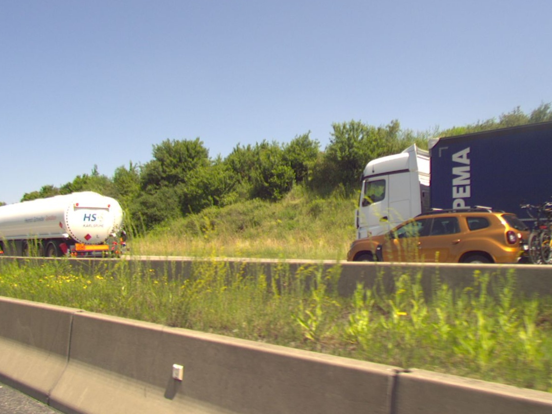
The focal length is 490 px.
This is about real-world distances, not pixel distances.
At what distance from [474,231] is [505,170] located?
288 cm

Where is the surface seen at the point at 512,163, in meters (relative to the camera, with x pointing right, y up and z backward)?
(6.40, 1.14, -13.20)

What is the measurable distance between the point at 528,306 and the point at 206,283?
363cm

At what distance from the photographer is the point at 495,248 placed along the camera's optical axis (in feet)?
31.7

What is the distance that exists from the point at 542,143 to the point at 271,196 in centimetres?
2924

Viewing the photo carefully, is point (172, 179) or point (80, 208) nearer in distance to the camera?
point (80, 208)

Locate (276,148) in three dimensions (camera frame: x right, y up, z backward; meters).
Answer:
(0.05, 5.08, -44.21)

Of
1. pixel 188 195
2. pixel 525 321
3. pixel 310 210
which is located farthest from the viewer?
pixel 188 195

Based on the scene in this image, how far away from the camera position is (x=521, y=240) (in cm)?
944

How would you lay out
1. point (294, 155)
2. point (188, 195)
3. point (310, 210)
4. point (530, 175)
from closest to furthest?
1. point (530, 175)
2. point (310, 210)
3. point (294, 155)
4. point (188, 195)

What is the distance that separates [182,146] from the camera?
170ft

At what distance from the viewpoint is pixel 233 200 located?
4365 cm

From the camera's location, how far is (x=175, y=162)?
5069 cm

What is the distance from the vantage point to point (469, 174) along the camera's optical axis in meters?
14.0

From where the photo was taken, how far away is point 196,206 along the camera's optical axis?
45.0 meters

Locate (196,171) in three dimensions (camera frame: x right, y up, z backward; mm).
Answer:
(-8133, 3519, -50611)

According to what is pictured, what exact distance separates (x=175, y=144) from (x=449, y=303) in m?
49.3

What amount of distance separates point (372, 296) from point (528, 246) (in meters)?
6.76

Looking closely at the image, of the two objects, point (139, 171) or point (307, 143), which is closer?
point (307, 143)

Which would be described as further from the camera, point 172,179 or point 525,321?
point 172,179

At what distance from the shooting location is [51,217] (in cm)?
2238

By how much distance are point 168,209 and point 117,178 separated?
14.3 m

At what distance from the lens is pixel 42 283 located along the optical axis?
725cm
